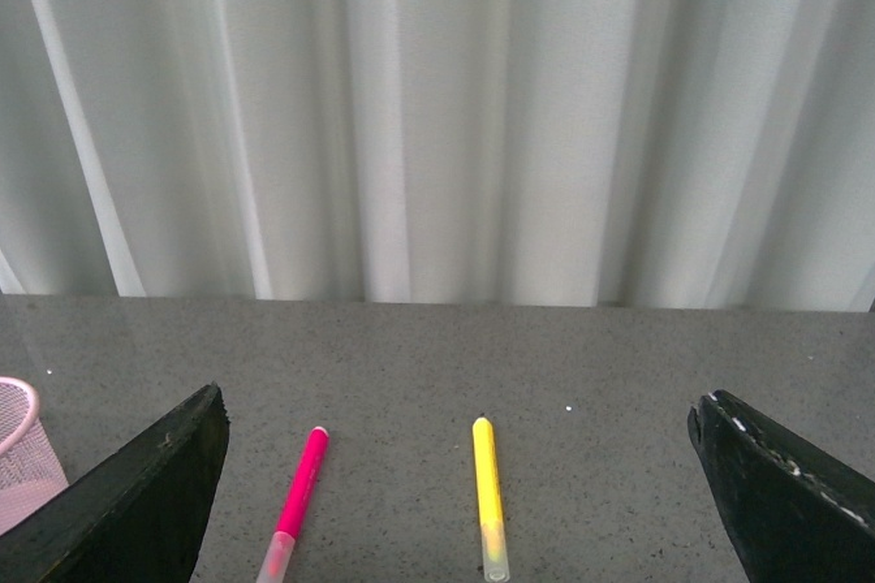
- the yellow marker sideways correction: right by 4 centimetres
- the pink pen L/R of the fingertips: left
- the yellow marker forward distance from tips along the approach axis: 17 centimetres
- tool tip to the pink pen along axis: 16 centimetres
